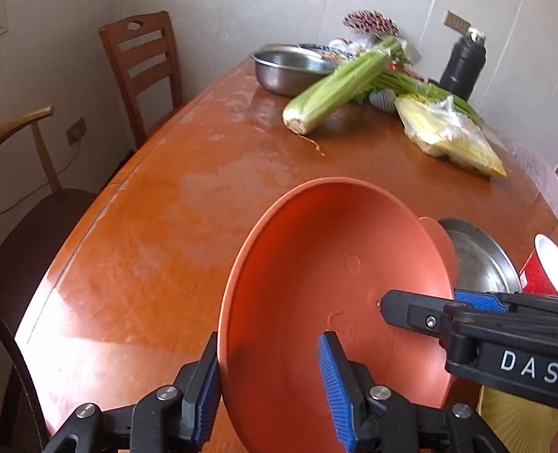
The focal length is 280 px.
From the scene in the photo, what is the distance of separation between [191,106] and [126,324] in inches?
13.86

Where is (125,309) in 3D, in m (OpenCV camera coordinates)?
(-0.108, 0.054, 0.168)

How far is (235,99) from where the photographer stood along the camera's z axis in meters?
0.435

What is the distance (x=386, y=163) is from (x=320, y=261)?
0.270 metres

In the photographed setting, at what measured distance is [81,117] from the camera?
2.823ft

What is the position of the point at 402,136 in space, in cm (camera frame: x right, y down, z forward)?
(21.3, -16.3, 44.0)

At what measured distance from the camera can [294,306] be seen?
13.0 centimetres

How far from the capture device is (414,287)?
0.151 m

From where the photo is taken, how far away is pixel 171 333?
16.3cm

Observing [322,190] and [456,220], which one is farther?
[456,220]

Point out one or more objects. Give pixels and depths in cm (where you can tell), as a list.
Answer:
- steel bowl (284,67): 40.7 cm
- yellow plate (517,432)
- orange bear-eared bowl (334,314): 13.4 cm

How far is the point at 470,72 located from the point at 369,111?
1.377 ft

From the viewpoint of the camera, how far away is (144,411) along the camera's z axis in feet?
0.183

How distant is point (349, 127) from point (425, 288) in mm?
330

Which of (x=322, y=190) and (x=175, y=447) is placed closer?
(x=175, y=447)

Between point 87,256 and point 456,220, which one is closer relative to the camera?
point 87,256

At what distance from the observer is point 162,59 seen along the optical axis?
38.42 inches

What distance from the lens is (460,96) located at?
615mm
